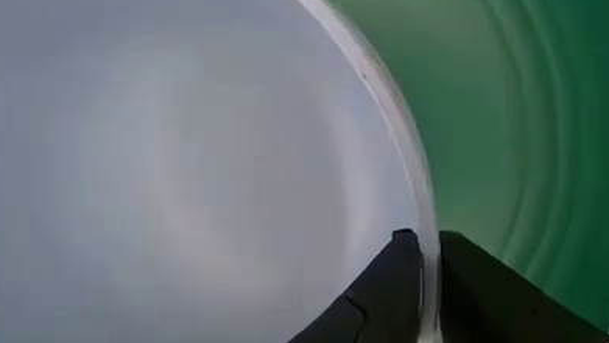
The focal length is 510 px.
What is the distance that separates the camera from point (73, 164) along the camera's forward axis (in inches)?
5.96

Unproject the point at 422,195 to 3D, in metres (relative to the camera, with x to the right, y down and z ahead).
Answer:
(0.023, 0.005, 0.094)

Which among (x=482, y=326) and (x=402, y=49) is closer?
(x=482, y=326)

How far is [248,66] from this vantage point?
134 mm

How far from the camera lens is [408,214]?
0.116 m

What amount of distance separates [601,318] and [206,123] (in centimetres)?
13.1

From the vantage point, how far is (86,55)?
0.463ft

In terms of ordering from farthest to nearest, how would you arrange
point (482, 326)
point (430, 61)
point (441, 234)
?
point (430, 61)
point (441, 234)
point (482, 326)

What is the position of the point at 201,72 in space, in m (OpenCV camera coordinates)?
(-0.027, -0.026, 0.140)

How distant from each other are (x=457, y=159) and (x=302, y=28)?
86 mm

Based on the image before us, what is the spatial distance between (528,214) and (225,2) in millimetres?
118

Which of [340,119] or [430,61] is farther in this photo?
[430,61]

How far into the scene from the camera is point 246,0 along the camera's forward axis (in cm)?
12.0

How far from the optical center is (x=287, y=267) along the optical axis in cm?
14.6

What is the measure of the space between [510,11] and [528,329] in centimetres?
13.3

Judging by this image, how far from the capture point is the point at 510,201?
0.169 m

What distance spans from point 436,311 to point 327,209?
0.238 ft

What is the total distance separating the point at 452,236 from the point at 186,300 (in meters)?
0.088

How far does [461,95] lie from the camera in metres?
0.173

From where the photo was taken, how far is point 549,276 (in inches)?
6.28

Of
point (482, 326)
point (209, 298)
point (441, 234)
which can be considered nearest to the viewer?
point (482, 326)

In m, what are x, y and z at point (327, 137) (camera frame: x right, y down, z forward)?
(0.007, -0.009, 0.132)
